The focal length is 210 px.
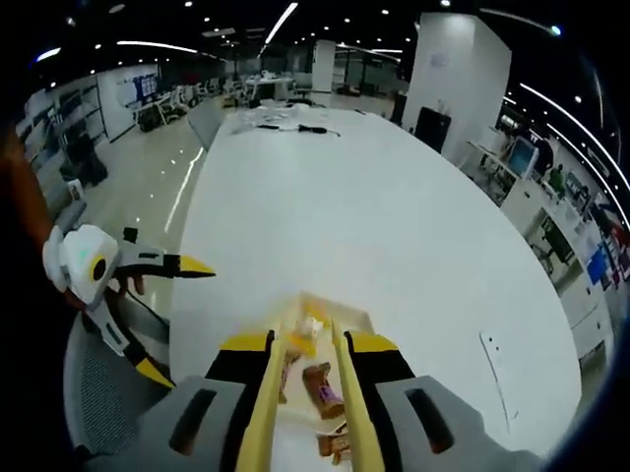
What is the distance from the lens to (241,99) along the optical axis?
4.349 metres

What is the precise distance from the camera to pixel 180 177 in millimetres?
2323

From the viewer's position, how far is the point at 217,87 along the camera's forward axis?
175.34 inches

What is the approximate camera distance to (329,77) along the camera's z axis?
4478mm

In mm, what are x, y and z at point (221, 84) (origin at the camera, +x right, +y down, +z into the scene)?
(-2628, -4615, 4421)

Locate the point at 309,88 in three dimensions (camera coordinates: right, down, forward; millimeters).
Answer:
(-44, -4263, 4724)

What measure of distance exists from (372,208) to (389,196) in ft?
0.331

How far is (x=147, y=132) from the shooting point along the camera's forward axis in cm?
364.0

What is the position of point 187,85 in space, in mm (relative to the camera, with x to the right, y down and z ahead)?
(-3609, -4543, 3971)

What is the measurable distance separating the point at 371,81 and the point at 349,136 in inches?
216.40

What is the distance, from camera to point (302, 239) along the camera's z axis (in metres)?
0.440

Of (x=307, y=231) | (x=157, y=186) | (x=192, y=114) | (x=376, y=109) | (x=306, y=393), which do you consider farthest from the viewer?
(x=376, y=109)

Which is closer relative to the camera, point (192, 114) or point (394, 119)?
point (192, 114)

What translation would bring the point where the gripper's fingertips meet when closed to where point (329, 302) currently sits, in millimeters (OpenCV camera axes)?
(17, 41, 184)

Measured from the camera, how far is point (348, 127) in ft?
3.407

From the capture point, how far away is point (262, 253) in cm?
40.9

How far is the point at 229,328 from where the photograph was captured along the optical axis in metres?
0.299

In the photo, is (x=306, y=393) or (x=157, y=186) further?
(x=157, y=186)

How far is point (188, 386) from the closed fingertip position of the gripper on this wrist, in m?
0.095

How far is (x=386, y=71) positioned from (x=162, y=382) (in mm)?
6664

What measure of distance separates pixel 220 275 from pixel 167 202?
2.250 metres

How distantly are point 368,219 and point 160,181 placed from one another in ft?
9.651

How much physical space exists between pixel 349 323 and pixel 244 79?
6.563 meters

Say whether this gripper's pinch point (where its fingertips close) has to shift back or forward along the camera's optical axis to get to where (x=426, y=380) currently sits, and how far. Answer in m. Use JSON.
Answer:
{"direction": "back", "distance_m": 0.074}

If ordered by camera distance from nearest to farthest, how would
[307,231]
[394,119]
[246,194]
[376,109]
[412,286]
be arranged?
[412,286]
[307,231]
[246,194]
[394,119]
[376,109]

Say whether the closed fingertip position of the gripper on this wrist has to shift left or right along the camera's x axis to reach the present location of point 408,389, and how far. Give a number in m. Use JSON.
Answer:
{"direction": "right", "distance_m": 0.021}
